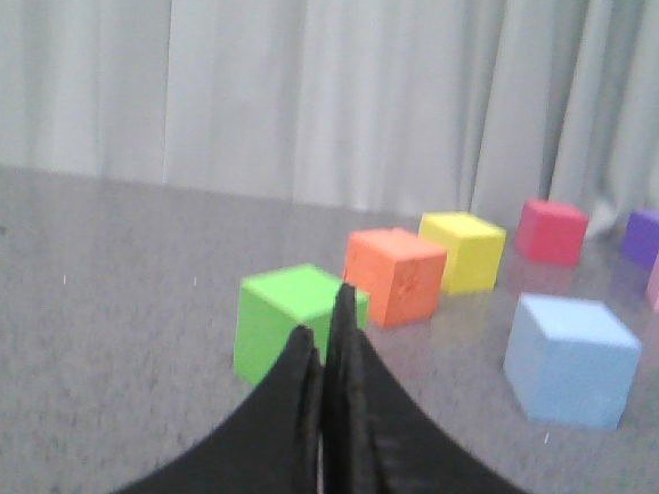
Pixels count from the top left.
Operator: Reading across the image the way English is read, which one comes later, the green cube at x=285, y=299 or the orange cube at x=392, y=265?
Robot: the orange cube
Operator: Which edge of the image, left or right, should be trimmed inward to remove the green cube at x=285, y=299 while keeping the orange cube at x=392, y=265?
Robot: left
